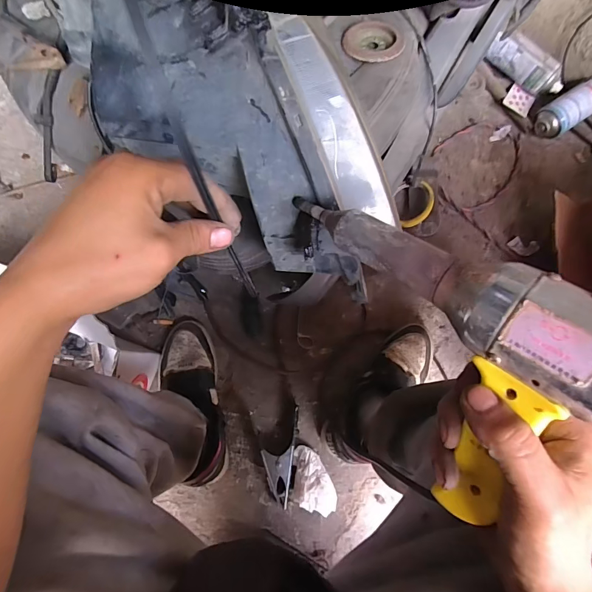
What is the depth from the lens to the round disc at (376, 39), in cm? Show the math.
Edges: (341, 42), (404, 42)
Real size across the view: about 8.5 cm
Apparent size = 404 - 341 = 63 px
Focal length: about 370 px
Depth = focal length * real size / apparent size = 370 * 8.5 / 63 = 49.9 cm
